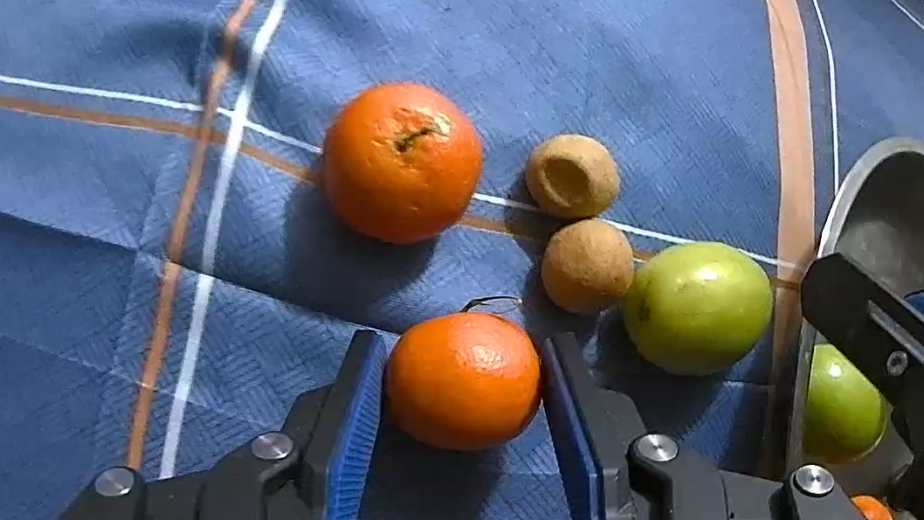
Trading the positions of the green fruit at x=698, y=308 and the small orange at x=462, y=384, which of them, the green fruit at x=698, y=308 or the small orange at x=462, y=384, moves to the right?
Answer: the small orange
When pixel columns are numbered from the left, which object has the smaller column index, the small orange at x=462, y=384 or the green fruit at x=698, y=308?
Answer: the small orange
